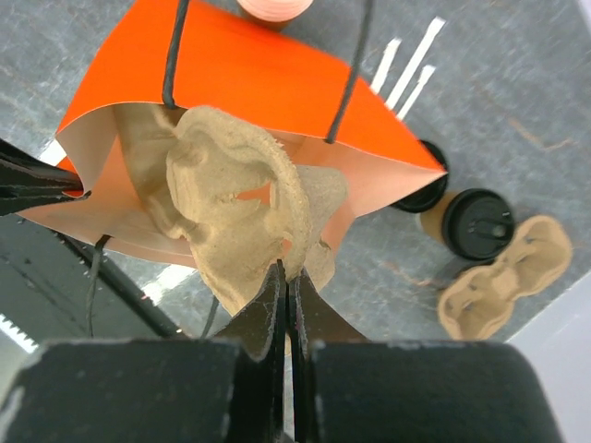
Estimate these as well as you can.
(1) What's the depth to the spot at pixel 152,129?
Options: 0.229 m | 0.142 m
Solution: 0.229 m
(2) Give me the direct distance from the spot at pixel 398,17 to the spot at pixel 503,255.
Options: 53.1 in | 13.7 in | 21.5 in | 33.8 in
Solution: 13.7 in
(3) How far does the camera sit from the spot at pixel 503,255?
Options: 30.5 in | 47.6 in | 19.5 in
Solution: 19.5 in
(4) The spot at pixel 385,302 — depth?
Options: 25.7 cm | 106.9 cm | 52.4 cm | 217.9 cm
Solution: 52.4 cm
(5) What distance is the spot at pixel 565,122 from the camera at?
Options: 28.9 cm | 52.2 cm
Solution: 52.2 cm
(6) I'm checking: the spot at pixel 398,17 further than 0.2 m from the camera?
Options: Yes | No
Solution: Yes
